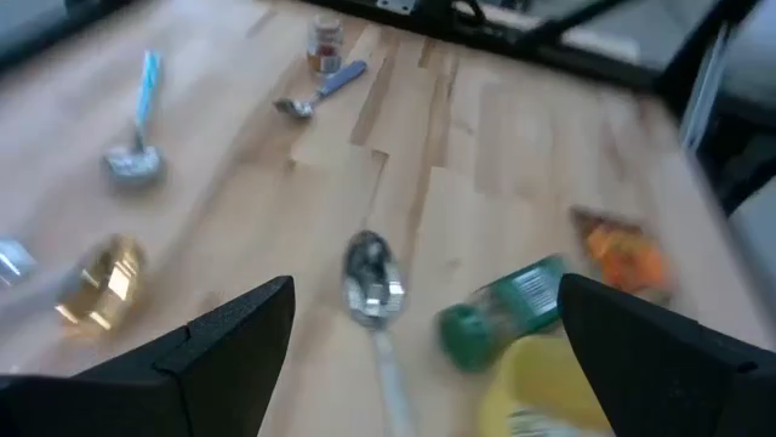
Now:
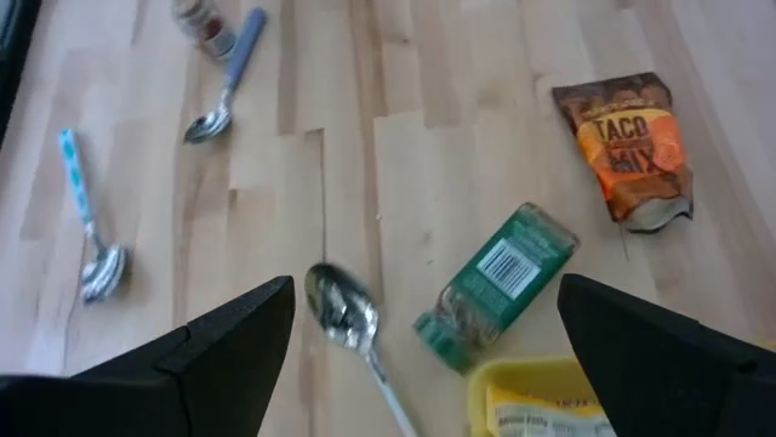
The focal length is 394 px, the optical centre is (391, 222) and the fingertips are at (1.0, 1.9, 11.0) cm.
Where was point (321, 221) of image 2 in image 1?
[366, 213]
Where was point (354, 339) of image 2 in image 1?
[374, 309]
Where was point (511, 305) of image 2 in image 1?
[533, 319]
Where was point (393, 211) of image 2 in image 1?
[431, 234]
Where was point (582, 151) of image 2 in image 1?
[591, 249]
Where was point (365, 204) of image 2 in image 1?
[409, 218]
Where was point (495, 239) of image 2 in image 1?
[527, 269]
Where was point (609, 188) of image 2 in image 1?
[613, 274]
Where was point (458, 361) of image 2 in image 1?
[478, 354]
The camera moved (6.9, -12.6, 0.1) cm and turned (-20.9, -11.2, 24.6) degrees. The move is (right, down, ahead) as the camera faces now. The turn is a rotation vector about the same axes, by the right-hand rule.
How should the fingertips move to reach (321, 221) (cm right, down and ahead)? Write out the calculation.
In image 1: (366, 213)
Lens distortion: small
With the camera's turn undone = (366, 213) rotated by (20.9, 11.2, -24.6) degrees = (409, 60)
Disparity in y = 60 - 221 = -161 px
Pixels from centre = 60 - 222 = -162 px
Depth = (focal length · move down - pixels from centre · move ahead) / disparity = (394 · (-12.6) - (-162) · 0.1) / (-161) = (-4964.4 - (-16.2)) / (-161) = -4948.2 / (-161) = 30.7 cm
Right of the camera = (x - centre x) · depth / focal length = (321 - 391) · 30.7 / 394 = -5.5 cm
Down from the camera = (y - centre y) · depth / focal length = (221 - 222) · 30.7 / 394 = -0.1 cm
Offset = (right, down, depth) - fingertips = (-5.5, -0.1, 30.7) - (1.0, 1.9, 11.0) = (-6.5, -2.0, 19.7) cm
Between the fingers? no
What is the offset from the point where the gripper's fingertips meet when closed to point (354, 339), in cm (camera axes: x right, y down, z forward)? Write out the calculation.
In image 1: (374, 309)
Lens distortion: small
With the camera's turn undone = (374, 309) rotated by (20.9, 11.2, -24.6) degrees = (457, 150)
Disparity in y = 150 - 339 = -189 px
Pixels from centre = 150 - 222 = -72 px
Depth = (focal length · move down - pixels from centre · move ahead) / disparity = (394 · (-12.6) - (-72) · 0.1) / (-189) = (-4964.4 - (-7.2)) / (-189) = -4957.2 / (-189) = 26.2 cm
Right of the camera = (x - centre x) · depth / focal length = (354 - 391) · 26.2 / 394 = -2.5 cm
Down from the camera = (y - centre y) · depth / focal length = (339 - 222) · 26.2 / 394 = 7.8 cm
Offset = (right, down, depth) - fingertips = (-2.5, 7.8, 26.2) - (1.0, 1.9, 11.0) = (-3.5, 5.9, 15.2) cm
Between the fingers? no
